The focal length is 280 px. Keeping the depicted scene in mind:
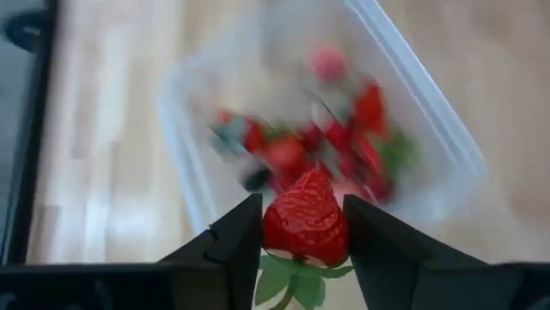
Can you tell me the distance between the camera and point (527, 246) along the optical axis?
0.694 feet

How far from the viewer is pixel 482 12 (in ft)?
0.870

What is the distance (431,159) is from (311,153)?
10.6cm

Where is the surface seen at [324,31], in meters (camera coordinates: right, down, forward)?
(0.050, -0.133, 0.293)

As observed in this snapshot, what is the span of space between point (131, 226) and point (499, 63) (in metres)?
0.429

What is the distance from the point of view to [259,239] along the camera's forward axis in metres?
0.089

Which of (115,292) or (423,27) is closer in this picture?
(115,292)

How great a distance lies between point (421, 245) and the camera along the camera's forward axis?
6.6 centimetres

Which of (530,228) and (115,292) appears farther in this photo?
(530,228)

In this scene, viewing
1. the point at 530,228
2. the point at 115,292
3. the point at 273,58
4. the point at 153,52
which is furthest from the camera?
the point at 153,52

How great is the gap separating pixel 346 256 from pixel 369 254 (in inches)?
0.71

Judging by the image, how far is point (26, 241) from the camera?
39.2 cm

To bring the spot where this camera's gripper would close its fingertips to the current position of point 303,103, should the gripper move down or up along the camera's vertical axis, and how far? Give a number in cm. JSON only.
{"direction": "up", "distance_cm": 7.2}

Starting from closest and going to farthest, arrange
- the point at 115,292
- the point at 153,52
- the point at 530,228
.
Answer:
the point at 115,292 → the point at 530,228 → the point at 153,52

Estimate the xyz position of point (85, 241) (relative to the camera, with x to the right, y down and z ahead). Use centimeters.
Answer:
(-25.1, 10.9, 36.0)

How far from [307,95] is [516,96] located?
0.180m

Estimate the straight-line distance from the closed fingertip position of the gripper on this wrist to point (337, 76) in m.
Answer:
0.180

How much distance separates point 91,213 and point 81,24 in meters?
0.365

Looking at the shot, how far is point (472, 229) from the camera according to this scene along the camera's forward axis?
0.226 metres

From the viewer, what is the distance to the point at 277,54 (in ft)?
0.997

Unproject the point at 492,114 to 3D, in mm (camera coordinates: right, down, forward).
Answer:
(187, -37, 238)

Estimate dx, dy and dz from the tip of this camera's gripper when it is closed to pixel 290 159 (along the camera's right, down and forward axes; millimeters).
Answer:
(1, -17, 140)

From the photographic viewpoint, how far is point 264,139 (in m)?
0.271

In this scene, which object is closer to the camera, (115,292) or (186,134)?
(115,292)

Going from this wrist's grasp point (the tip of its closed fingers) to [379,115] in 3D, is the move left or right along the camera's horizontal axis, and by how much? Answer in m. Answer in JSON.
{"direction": "right", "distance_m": 0.079}

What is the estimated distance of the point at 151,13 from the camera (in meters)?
0.452

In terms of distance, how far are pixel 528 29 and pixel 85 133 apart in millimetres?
547
